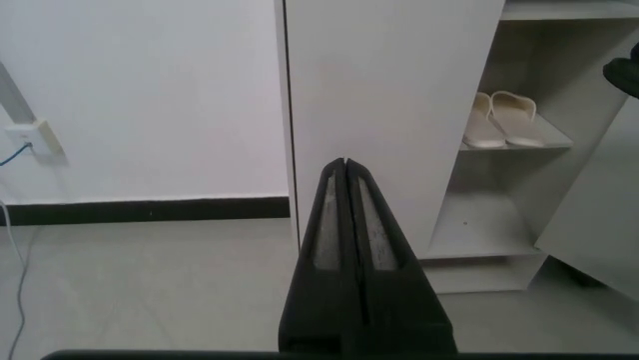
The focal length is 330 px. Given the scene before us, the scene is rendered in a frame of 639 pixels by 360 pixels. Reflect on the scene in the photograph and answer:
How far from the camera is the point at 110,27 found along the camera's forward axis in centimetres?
57.3

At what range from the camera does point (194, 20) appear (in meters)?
0.571

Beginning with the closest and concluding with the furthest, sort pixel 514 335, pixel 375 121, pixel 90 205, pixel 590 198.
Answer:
pixel 375 121 < pixel 590 198 < pixel 514 335 < pixel 90 205

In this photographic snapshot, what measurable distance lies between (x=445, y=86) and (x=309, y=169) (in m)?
0.201

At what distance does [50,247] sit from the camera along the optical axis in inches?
31.17

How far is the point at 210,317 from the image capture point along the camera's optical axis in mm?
663

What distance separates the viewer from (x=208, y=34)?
585mm

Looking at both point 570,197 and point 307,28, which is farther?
point 570,197

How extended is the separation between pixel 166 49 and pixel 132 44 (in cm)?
5.8

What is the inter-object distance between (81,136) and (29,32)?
8.05 inches

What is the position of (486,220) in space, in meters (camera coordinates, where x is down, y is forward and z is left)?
(0.074, 0.674, -0.348)

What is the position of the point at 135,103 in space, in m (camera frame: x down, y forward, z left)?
(-0.163, 0.659, 0.366)

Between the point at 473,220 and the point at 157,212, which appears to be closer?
the point at 473,220

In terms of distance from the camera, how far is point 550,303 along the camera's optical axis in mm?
690

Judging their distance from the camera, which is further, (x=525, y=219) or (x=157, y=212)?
(x=157, y=212)

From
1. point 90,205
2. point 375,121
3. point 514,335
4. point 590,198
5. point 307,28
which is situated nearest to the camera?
point 307,28

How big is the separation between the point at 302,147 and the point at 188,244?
1.650 ft

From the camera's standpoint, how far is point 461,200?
0.717 metres

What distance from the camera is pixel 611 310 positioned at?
0.681m

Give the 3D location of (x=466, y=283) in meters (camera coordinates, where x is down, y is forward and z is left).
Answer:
(0.210, 0.697, -0.318)

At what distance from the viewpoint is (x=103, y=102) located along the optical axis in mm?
654

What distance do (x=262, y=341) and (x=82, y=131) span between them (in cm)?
57.0

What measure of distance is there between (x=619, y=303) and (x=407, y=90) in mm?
710
